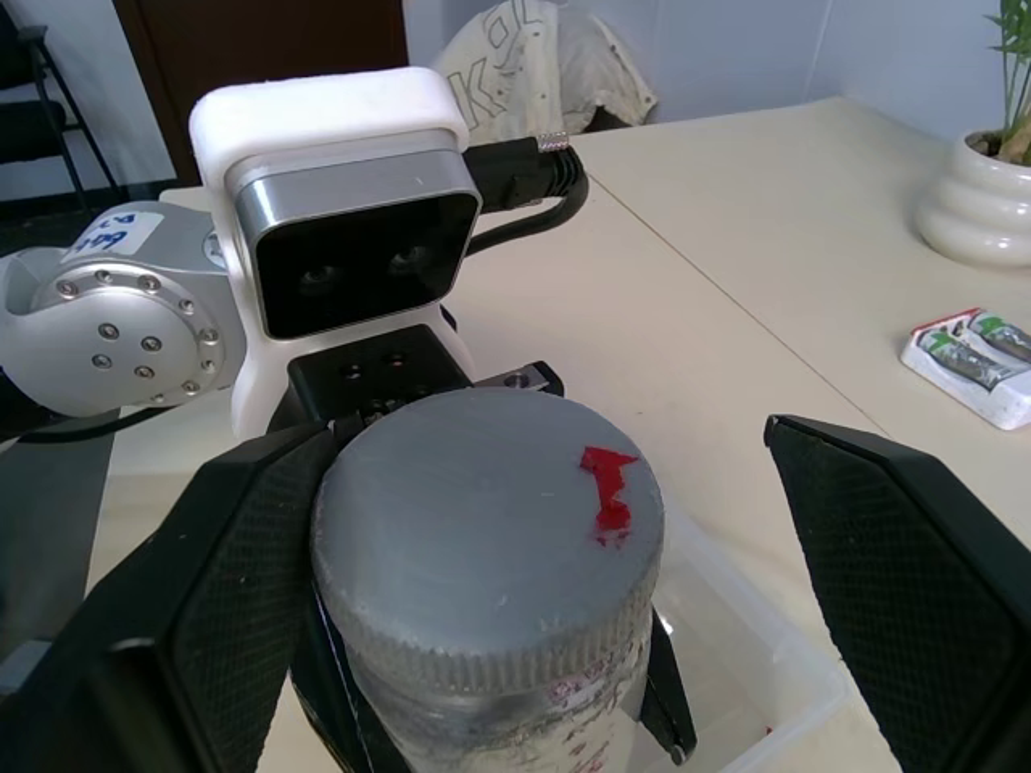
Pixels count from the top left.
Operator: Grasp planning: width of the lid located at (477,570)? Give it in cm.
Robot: about 4.6 centimetres
